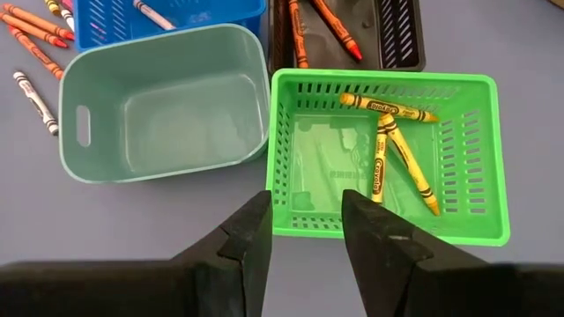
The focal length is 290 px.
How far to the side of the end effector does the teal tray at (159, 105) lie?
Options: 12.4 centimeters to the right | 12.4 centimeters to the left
12.4 centimeters to the left
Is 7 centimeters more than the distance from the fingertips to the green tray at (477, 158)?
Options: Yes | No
No
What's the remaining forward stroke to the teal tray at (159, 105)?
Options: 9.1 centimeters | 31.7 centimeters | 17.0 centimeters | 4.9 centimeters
17.0 centimeters
